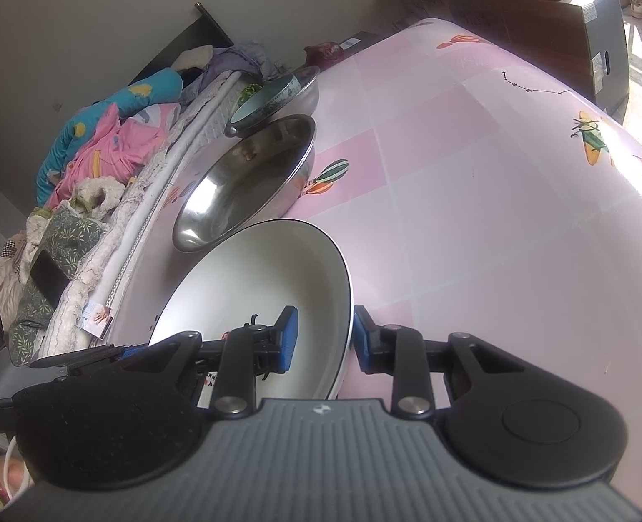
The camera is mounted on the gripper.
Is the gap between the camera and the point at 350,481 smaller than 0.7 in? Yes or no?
No
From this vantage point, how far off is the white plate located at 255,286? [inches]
8.1 in
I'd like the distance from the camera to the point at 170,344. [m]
0.083 m
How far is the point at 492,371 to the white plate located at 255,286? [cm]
16.3 cm
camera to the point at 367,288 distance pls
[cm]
18.5 cm
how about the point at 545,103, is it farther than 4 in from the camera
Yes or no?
Yes
